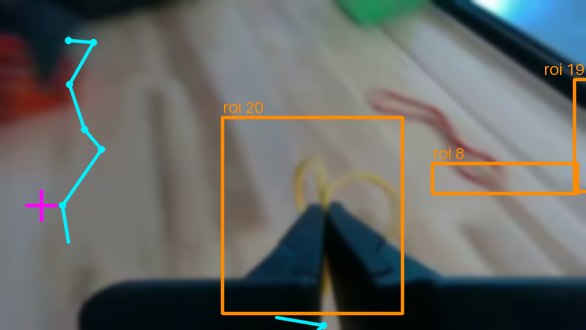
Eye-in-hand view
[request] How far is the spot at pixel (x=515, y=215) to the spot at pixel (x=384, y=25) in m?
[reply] The distance of the spot at pixel (x=515, y=215) from the spot at pixel (x=384, y=25) is about 0.287 metres.
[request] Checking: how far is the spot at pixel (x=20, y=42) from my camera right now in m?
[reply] The spot at pixel (x=20, y=42) sits 0.330 metres from the camera.
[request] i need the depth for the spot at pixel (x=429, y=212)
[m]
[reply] From the look of it, the spot at pixel (x=429, y=212) is 0.239 metres from the camera.
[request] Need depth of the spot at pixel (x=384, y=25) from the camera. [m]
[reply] Measured from the camera, the spot at pixel (x=384, y=25) is 0.396 metres away.
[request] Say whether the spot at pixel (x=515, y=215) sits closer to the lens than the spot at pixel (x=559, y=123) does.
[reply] Yep
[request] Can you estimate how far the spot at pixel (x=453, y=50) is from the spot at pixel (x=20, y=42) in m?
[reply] The spot at pixel (x=453, y=50) lies at a distance from the spot at pixel (x=20, y=42) of about 0.496 metres.
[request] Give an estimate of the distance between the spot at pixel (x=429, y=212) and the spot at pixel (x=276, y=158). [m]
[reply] The direct distance between the spot at pixel (x=429, y=212) and the spot at pixel (x=276, y=158) works out to 0.143 metres.
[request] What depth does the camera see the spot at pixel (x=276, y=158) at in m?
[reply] The estimated depth of the spot at pixel (x=276, y=158) from the camera is 0.286 metres.
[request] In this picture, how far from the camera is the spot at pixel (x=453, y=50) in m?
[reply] The spot at pixel (x=453, y=50) sits 0.352 metres from the camera.
